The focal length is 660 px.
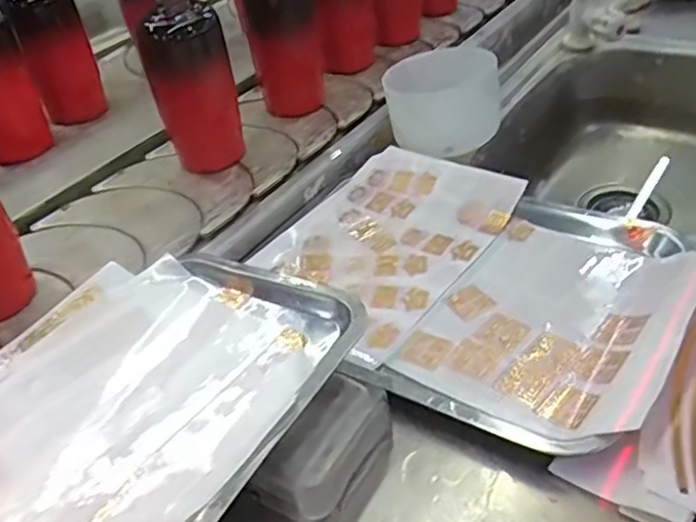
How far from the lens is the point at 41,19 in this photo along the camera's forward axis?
78.2cm

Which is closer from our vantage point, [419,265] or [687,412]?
[687,412]

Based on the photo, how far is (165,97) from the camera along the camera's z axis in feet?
2.23

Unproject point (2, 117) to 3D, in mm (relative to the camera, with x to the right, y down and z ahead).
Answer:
(-392, -163, 753)

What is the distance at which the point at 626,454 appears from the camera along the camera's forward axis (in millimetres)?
397

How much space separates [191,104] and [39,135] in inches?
9.21

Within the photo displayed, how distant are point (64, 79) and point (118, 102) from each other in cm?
7.9

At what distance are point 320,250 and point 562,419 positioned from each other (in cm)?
27.9

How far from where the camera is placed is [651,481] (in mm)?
385

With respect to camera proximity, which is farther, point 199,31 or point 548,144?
point 548,144

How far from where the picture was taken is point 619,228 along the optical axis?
1.898ft

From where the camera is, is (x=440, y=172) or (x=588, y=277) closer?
(x=588, y=277)

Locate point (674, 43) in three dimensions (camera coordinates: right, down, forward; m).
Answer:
(0.511, -0.340, 1.026)

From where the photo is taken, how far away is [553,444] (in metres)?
0.41

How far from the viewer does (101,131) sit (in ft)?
2.66

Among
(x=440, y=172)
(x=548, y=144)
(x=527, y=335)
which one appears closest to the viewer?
(x=527, y=335)

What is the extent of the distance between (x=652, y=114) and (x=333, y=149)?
2.029 ft

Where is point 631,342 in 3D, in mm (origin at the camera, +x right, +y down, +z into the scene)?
(206, 59, 472)

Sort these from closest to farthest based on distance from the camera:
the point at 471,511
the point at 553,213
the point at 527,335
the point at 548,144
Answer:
the point at 471,511
the point at 527,335
the point at 553,213
the point at 548,144

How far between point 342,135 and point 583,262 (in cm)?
31.9

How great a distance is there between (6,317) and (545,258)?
18.75 inches

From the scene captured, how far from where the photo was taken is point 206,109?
688 mm

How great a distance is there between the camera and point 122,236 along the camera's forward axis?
65.0cm
